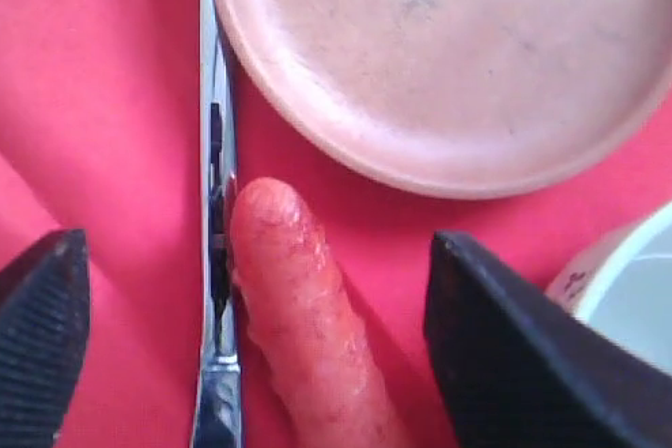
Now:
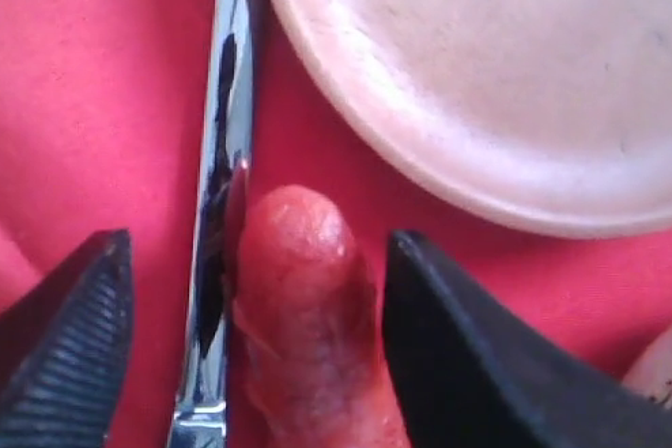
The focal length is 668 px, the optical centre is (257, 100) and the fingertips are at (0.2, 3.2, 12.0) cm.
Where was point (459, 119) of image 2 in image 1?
[382, 121]
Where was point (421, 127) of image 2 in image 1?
[354, 130]
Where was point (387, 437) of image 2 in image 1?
[349, 354]
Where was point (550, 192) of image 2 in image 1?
[455, 168]
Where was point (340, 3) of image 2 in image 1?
[285, 47]
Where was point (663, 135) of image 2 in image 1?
[541, 117]
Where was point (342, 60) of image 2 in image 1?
[290, 87]
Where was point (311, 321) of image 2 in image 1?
[282, 269]
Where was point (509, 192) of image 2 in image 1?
[424, 170]
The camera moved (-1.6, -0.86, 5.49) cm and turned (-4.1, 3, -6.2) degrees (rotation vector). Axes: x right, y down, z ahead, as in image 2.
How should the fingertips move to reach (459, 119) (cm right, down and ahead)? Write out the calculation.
Same point in image 1: (382, 121)
Lens distortion: small
Without the rotation = (382, 121) rotated by (4.1, -3, 6.2) degrees = (346, 85)
Parallax in x = 346 - 459 = -113 px
Pixels from centre = 346 - 257 = 89 px
Depth = (focal length * move right - pixels from centre * move ahead) / parallax = (668 * (-1.6) - 89 * 5.49) / (-113) = (-1068.8 - 488.61) / (-113) = -1557.41 / (-113) = 13.8 cm
Right of the camera = (x - centre x) * depth / focal length = (459 - 257) * 13.8 / 668 = 4.2 cm
Down from the camera = (y - centre y) * depth / focal length = (119 - 100) * 13.8 / 668 = 0.4 cm
Offset = (right, down, depth) - fingertips = (4.2, 0.4, 13.8) - (0.2, 3.2, 12.0) = (4.0, -2.8, 1.8) cm
Between the fingers? no
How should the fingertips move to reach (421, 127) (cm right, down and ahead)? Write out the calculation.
Same point in image 1: (354, 130)
Lens distortion: small
Without the rotation = (354, 130) rotated by (4.1, -3, 6.2) degrees = (317, 91)
Parallax in x = 317 - 421 = -104 px
Pixels from centre = 317 - 257 = 60 px
Depth = (focal length * move right - pixels from centre * move ahead) / parallax = (668 * (-1.6) - 60 * 5.49) / (-104) = (-1068.8 - 329.4) / (-104) = -1398.2 / (-104) = 13.4 cm
Right of the camera = (x - centre x) * depth / focal length = (421 - 257) * 13.4 / 668 = 3.3 cm
Down from the camera = (y - centre y) * depth / focal length = (127 - 100) * 13.4 / 668 = 0.5 cm
Offset = (right, down, depth) - fingertips = (3.3, 0.5, 13.4) - (0.2, 3.2, 12.0) = (3.1, -2.7, 1.4) cm
Between the fingers? no
